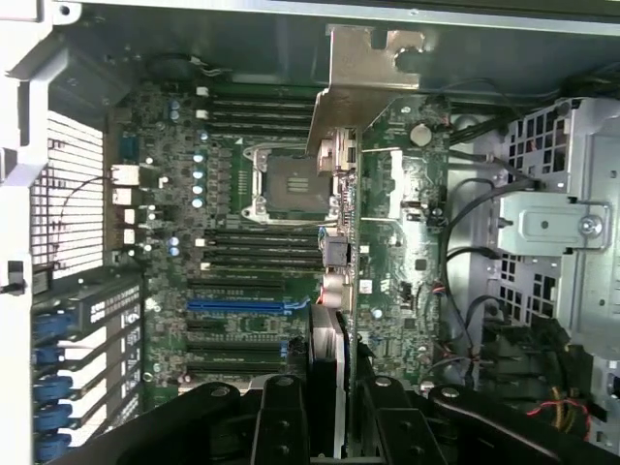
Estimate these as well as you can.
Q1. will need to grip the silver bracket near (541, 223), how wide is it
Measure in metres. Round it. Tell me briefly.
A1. Best guess: 0.05 metres.

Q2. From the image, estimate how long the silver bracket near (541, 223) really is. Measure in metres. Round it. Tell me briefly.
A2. around 0.09 metres

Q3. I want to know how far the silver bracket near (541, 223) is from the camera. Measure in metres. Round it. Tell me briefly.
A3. Looks like 0.29 metres.

